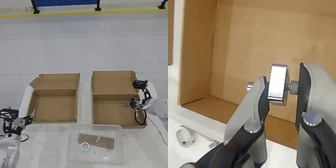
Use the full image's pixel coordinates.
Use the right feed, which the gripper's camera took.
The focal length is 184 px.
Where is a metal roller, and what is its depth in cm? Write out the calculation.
Pixel: (277, 88)
Edges: (281, 105), (285, 65)
Apparent span = sqrt((285 - 281)**2 + (105 - 65)**2) = 40 px
True span ~ 2.7 cm
Depth = focal length * true span / apparent span = 184 * 2.7 / 40 = 12.4 cm
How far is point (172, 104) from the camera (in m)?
0.30
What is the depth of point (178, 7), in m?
0.36
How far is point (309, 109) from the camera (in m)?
0.10
